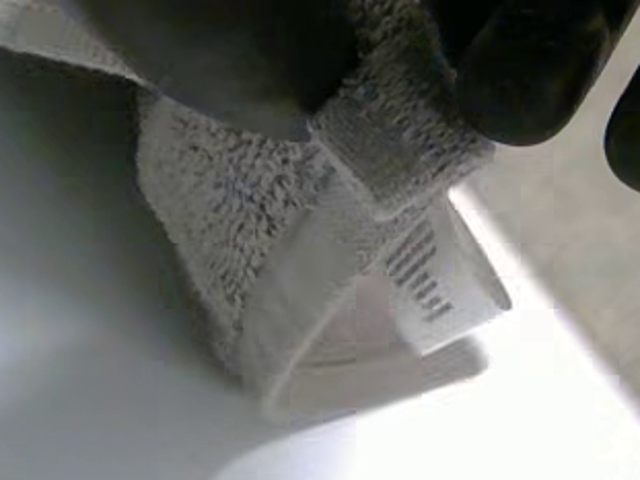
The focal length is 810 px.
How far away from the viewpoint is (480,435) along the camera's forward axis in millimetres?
423

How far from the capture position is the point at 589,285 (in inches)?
22.36

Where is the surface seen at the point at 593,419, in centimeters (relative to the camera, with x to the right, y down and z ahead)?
(17.6, 11.5, 50.9)

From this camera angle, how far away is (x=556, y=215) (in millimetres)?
570

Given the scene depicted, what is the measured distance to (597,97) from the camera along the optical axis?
54.0 centimetres

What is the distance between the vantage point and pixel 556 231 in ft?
1.877

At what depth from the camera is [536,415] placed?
46.8 cm

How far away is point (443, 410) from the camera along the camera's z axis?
416mm

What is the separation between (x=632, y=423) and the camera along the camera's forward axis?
546mm

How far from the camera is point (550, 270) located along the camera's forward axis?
579 mm

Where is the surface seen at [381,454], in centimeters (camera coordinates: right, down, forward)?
(2.9, 9.6, 37.0)

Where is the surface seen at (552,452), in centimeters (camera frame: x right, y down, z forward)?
(13.3, 12.1, 45.7)
